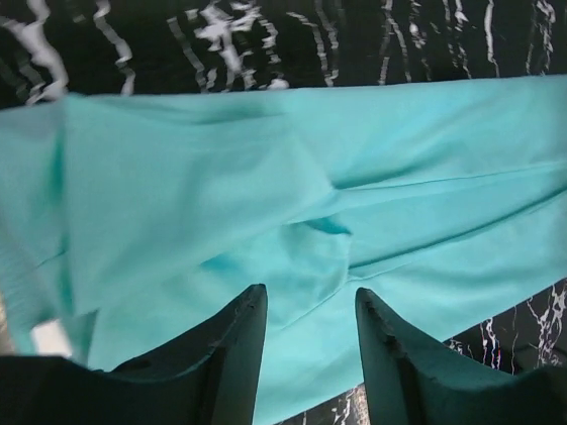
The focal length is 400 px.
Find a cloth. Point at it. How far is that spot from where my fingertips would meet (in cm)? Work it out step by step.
Where the fingertips would meet: at (310, 297), depth ≈ 14.9 cm
Cloth: at (437, 196), depth ≈ 34.5 cm
Forward = object depth - fingertip depth = 34.5 - 14.9 = 19.6 cm
Right of the fingertips ≈ 10.8 cm
Down from the fingertips ≈ -6.3 cm
Distance = √(forward² + right² + down²) = √(19.6² + 10.8² + (-6.3)²) = 23.2 cm
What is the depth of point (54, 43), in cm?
20.4
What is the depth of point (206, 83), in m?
0.24
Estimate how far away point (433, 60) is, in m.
0.33
